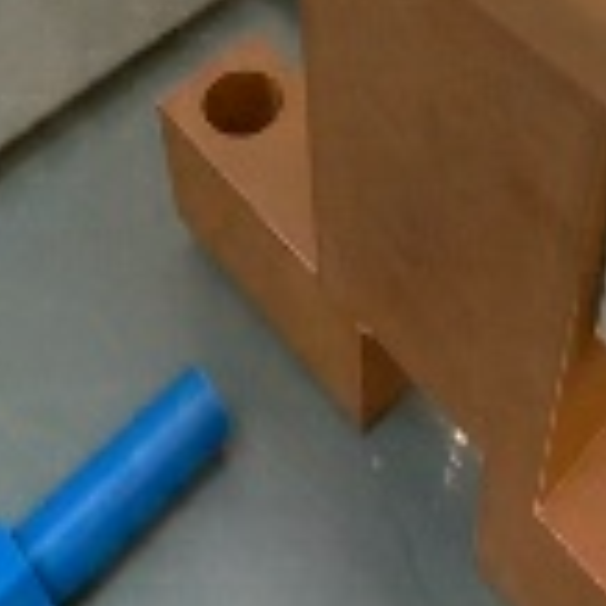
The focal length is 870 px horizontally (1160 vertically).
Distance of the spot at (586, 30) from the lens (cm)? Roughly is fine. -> Approximately 12 cm.
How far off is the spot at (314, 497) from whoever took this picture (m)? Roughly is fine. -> Approximately 0.20 m.
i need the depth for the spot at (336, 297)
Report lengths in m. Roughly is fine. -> Approximately 0.20 m.
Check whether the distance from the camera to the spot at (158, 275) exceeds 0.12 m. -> Yes.
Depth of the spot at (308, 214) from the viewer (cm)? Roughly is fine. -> Approximately 21 cm.
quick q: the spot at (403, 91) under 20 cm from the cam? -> Yes.
